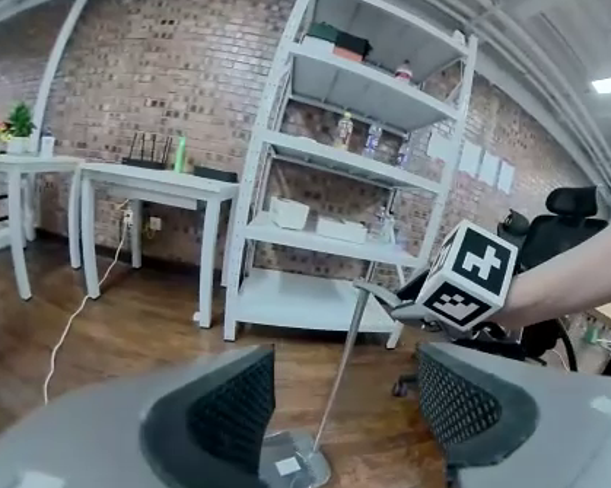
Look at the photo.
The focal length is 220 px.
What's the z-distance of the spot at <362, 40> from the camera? Approximately 78.9 cm
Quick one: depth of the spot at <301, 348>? Approximately 114.2 cm
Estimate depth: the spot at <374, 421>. Approximately 73.3 cm
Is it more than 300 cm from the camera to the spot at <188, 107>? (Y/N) N
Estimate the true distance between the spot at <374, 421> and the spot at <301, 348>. Approximately 52.8 cm
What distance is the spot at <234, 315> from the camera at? Approximately 106.3 cm
